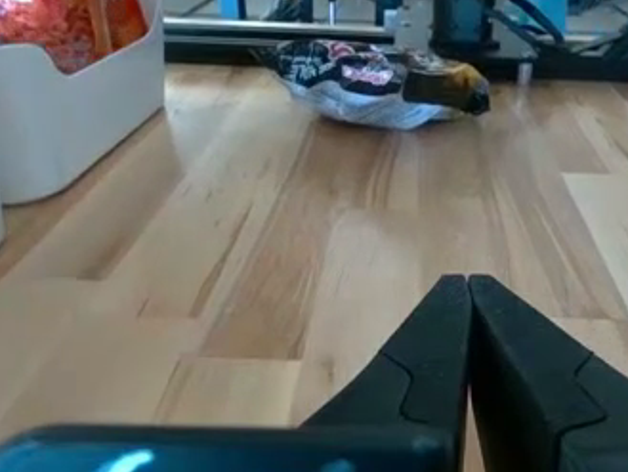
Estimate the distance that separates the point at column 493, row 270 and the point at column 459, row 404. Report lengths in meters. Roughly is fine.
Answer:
0.22 meters
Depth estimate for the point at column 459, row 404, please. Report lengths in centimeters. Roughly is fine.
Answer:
6 centimeters
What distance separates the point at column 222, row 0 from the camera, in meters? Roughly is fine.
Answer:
1.55 meters
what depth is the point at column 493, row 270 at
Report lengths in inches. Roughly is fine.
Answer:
11 inches
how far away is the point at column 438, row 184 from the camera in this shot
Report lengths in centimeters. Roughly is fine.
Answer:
35 centimeters
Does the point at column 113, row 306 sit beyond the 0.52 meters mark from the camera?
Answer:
nope
